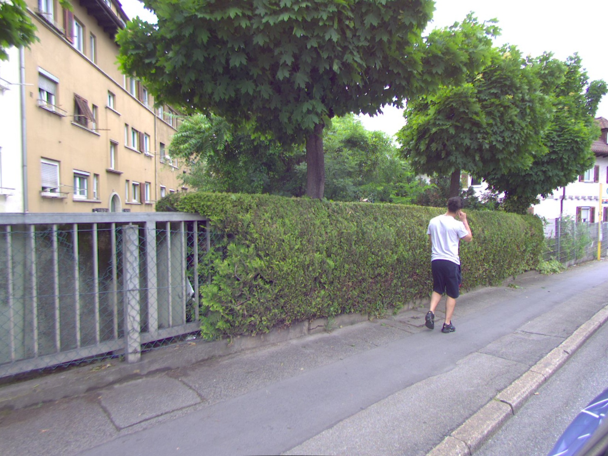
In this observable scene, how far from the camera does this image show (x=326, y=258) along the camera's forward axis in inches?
175

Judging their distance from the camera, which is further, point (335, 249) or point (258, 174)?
point (258, 174)

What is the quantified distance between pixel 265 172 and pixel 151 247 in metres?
11.0

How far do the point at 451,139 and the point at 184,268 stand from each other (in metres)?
5.57

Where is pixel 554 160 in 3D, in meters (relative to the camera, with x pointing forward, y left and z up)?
(9.79, -6.35, 1.66)

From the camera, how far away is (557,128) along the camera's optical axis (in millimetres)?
9685

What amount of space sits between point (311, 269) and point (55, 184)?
43.2 ft

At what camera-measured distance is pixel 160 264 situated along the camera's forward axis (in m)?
3.41

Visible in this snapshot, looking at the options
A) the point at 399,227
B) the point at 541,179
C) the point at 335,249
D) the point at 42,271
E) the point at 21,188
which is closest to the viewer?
the point at 42,271

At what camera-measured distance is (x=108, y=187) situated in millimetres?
17837

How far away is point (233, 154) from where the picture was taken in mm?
12800

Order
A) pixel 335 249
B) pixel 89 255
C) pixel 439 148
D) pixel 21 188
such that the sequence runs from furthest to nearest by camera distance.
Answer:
pixel 21 188 > pixel 439 148 > pixel 335 249 > pixel 89 255

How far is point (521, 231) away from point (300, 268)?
7.36m

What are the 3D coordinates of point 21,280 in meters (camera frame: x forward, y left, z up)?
(2.71, 2.08, -0.37)

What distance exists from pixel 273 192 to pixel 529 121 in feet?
18.2

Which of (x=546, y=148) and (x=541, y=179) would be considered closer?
(x=546, y=148)

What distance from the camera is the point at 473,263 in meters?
7.39

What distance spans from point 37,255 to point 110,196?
55.8 ft

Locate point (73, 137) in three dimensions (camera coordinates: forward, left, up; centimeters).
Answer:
(1461, 914, 345)

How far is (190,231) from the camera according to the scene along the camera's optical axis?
3.53 meters

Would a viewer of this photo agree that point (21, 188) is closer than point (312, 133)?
No

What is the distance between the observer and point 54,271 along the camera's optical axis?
282 centimetres

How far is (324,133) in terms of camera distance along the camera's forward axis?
465cm
